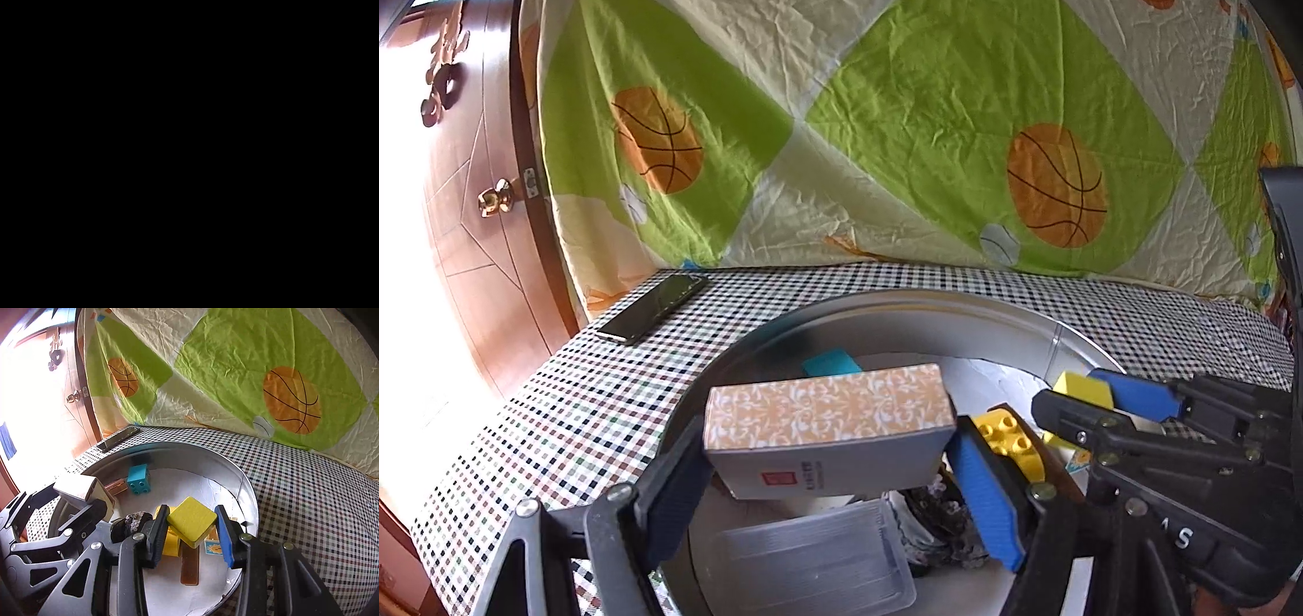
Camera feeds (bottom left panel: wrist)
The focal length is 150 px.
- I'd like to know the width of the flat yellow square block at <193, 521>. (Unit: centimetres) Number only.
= 3.2
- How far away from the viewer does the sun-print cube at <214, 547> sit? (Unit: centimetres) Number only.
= 13.2
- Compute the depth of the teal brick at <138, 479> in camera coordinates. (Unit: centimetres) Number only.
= 21.7
